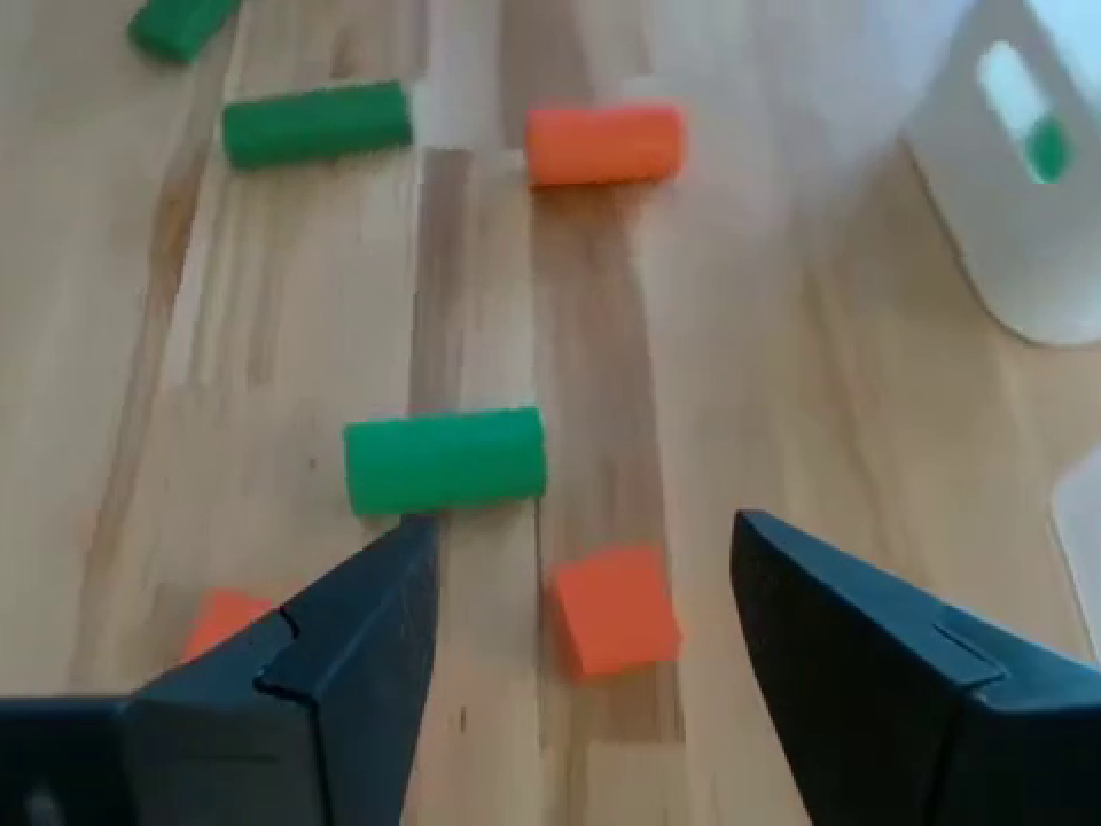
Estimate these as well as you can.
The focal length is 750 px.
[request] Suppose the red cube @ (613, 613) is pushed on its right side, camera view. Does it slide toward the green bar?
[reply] yes
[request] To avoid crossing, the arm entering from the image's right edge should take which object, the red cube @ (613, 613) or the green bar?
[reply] the red cube
